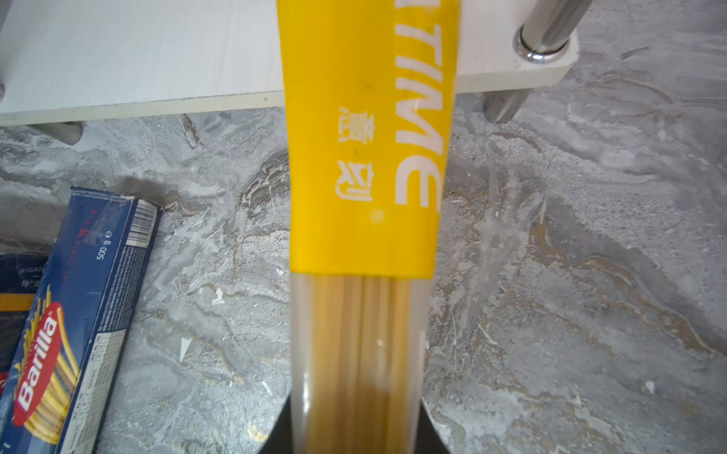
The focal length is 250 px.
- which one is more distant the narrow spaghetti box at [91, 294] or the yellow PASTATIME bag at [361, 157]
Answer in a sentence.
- Between the narrow spaghetti box at [91, 294] and the yellow PASTATIME bag at [361, 157], the object deeper in the scene is the narrow spaghetti box.
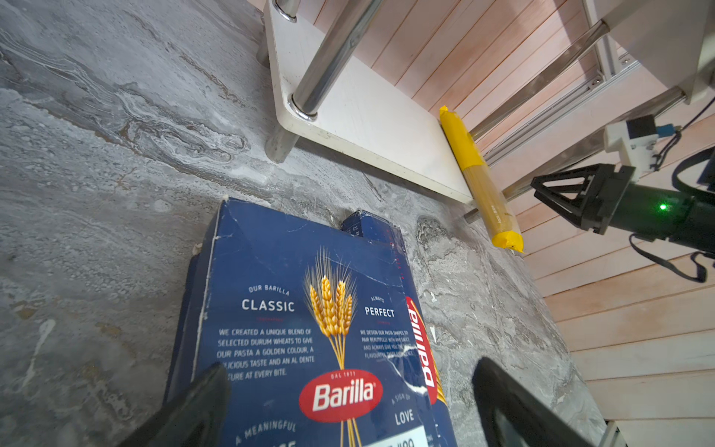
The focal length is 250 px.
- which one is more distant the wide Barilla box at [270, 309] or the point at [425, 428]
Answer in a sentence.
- Between the wide Barilla box at [270, 309] and the point at [425, 428], the object deeper in the scene is the point at [425, 428].
